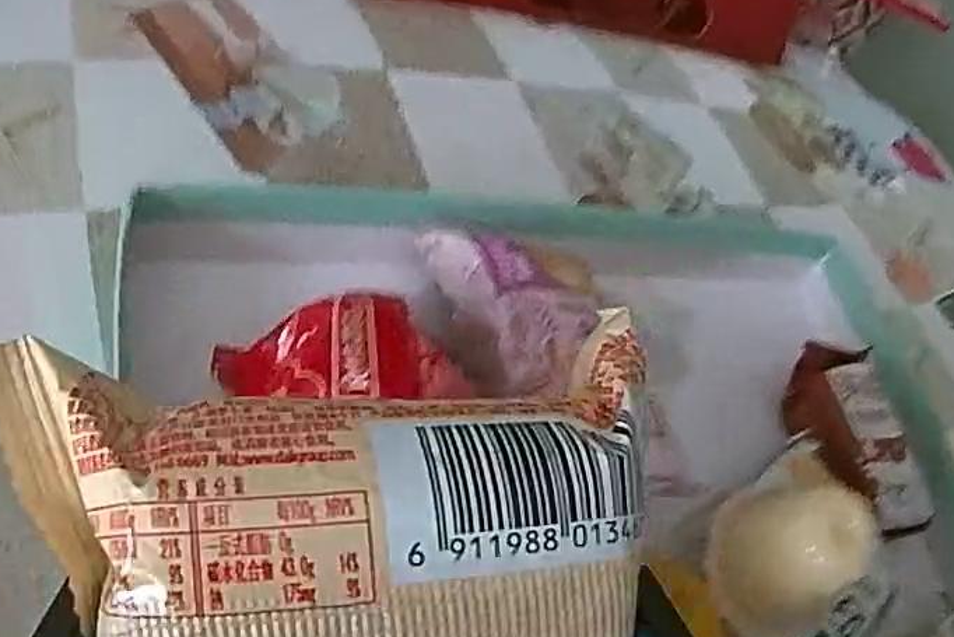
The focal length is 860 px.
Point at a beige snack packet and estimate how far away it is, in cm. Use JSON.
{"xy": [276, 563], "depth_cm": 9.2}
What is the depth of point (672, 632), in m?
0.10
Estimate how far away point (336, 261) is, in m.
0.27
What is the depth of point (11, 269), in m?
0.23
